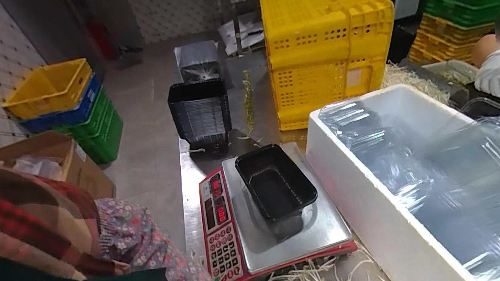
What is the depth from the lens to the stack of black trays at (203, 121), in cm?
81.5
